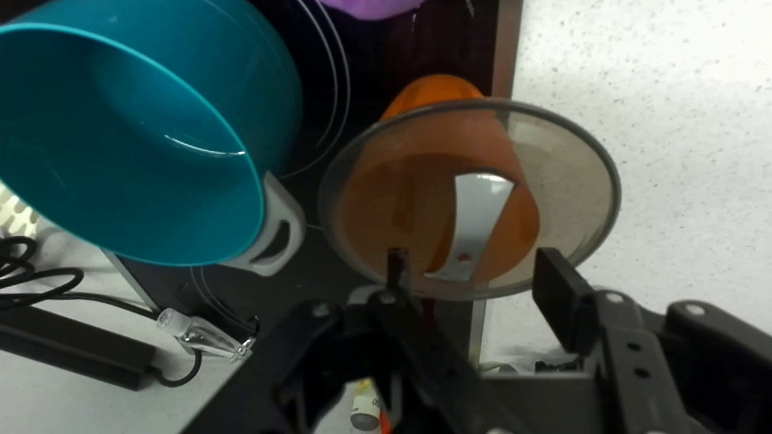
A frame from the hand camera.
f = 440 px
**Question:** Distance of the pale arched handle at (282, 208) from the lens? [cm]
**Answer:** The pale arched handle at (282, 208) is at a depth of 17.5cm.

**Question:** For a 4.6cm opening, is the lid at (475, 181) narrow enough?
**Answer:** no

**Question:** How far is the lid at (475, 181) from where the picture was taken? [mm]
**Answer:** The range from the camera to the lid at (475, 181) is 145mm.

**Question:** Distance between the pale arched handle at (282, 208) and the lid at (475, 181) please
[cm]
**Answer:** The distance separating the pale arched handle at (282, 208) and the lid at (475, 181) is roughly 7.7cm.

